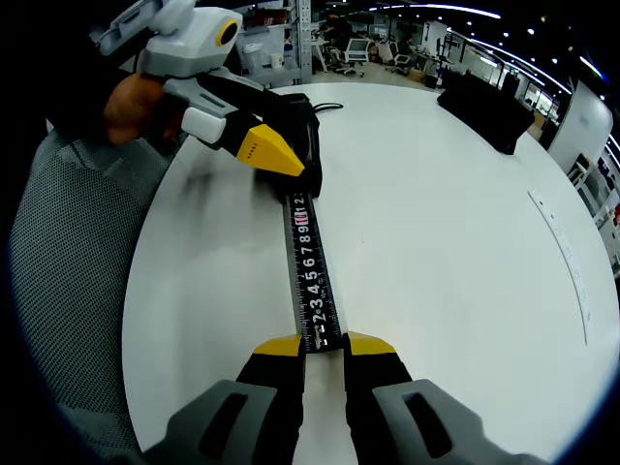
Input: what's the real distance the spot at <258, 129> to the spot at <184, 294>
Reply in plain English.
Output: Looks like 0.14 metres.
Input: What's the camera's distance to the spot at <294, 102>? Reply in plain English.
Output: I'd estimate 0.14 metres.
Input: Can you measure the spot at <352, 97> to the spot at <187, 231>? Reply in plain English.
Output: I'd say 0.39 metres.
